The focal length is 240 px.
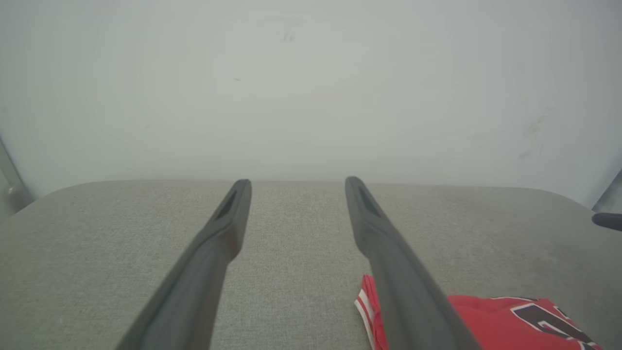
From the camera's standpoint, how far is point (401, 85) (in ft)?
1.889

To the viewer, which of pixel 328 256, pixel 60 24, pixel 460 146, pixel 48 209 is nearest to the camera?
pixel 328 256

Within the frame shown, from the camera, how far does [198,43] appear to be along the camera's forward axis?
48.7 cm

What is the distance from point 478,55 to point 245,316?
2.345 feet

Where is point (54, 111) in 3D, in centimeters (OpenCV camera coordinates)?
(-58.0, -12.5, 51.2)

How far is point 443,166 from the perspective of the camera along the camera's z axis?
0.702m

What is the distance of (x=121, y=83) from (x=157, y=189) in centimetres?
27.6

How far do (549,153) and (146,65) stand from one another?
114.7 cm

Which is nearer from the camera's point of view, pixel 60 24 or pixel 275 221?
pixel 275 221

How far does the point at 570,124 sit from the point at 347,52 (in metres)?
0.738

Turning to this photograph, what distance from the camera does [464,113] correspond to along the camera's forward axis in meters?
0.630

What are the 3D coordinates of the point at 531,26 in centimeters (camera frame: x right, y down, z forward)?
(53.9, -33.9, 54.9)

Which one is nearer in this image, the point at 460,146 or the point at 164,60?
the point at 164,60

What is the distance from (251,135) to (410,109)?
0.408 m

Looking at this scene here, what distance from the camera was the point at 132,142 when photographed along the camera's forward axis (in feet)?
1.851

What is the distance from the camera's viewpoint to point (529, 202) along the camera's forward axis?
478 millimetres

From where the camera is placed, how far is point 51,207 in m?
0.346

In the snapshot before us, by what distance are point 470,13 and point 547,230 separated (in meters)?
0.478

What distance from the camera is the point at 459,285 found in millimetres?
270

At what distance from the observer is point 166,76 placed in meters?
0.507

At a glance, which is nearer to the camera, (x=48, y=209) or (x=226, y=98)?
(x=48, y=209)

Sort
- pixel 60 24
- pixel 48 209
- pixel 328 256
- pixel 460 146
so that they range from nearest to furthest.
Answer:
pixel 328 256 < pixel 48 209 < pixel 60 24 < pixel 460 146

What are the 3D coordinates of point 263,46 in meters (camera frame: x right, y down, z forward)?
(-0.099, -0.254, 0.504)
